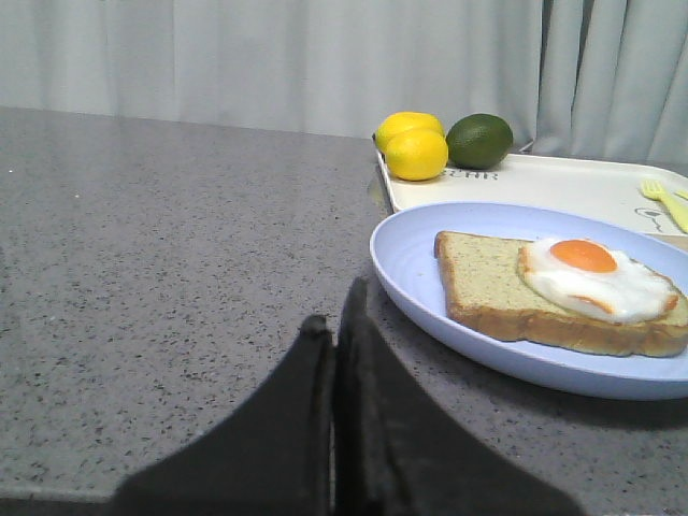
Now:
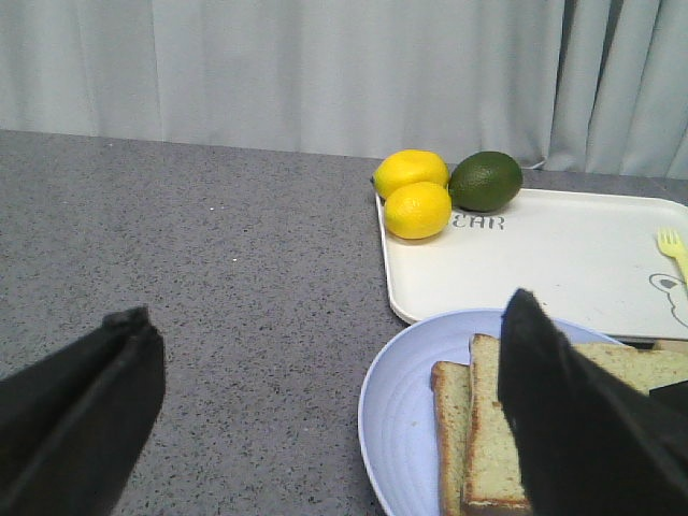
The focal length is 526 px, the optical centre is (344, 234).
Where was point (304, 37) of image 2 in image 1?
[310, 24]
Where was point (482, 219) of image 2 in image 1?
[476, 173]
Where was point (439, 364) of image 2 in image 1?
[442, 232]
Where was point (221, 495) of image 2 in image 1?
[244, 309]
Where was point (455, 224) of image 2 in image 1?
[451, 175]
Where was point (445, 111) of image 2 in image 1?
[439, 94]
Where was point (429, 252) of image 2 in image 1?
[428, 191]
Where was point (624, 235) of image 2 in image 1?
[609, 189]
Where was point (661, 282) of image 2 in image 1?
[646, 212]
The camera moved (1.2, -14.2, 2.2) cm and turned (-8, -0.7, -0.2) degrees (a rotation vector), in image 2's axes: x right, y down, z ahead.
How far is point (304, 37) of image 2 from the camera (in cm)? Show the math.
In image 1: (310, 24)
Lens distortion: small
Without the rotation = (310, 24) rotated by (8, 0.7, 0.2) degrees = (315, -67)
Disparity in y = -67 - 37 = -104 px
Pixels from centre = -67 - 234 = -301 px
Depth = (focal length * move down - pixels from centre * move ahead) / disparity = (526 * (-14.2) - (-301) * 2.2) / (-104) = (-7469.2 - (-662.2)) / (-104) = -6807 / (-104) = 65.5 cm
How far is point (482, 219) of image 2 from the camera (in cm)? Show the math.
In image 1: (476, 173)
Lens distortion: small
Without the rotation = (476, 173) rotated by (8, 0.7, 0.2) degrees = (487, 97)
Disparity in y = 97 - 219 = -122 px
Pixels from centre = 97 - 234 = -137 px
Depth = (focal length * move down - pixels from centre * move ahead) / disparity = (526 * (-14.2) - (-137) * 2.2) / (-122) = (-7469.2 - (-301.4)) / (-122) = -7167.8 / (-122) = 58.8 cm
